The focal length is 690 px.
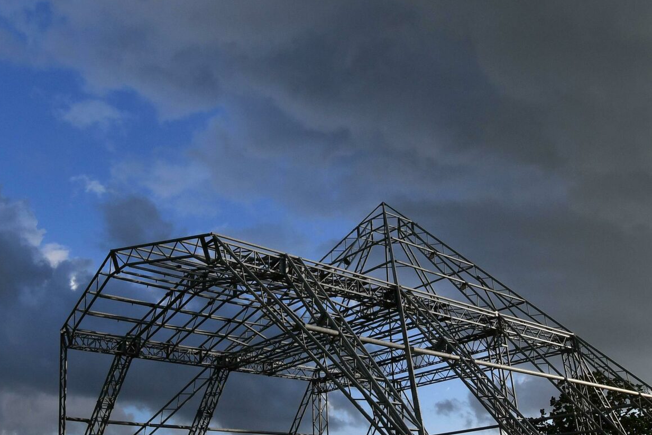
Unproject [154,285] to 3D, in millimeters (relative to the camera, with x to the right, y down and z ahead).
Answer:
(-5740, 2430, 23088)

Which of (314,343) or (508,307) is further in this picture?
(508,307)

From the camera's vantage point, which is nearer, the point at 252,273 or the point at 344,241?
the point at 252,273

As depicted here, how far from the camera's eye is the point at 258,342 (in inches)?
1148

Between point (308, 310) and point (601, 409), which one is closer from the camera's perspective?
point (308, 310)

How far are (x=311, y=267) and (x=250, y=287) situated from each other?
8.35ft

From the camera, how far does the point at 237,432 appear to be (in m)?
29.4

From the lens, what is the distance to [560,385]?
964 inches

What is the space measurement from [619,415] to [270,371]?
47.2ft

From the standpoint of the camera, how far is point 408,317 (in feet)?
76.0

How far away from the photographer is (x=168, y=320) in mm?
25997

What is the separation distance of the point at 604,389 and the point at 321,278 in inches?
449

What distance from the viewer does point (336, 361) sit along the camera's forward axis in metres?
17.0

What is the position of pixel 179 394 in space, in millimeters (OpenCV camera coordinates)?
(-6022, 7452, 28442)

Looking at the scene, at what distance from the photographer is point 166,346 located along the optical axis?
2798cm

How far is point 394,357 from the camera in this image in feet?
81.8

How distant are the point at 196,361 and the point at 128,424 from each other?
386 centimetres

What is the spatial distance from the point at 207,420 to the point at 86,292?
8948 mm

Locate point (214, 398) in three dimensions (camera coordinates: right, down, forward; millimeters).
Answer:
(-4741, 7894, 29498)

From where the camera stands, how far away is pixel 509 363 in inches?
1041

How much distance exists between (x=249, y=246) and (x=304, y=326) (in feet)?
11.4
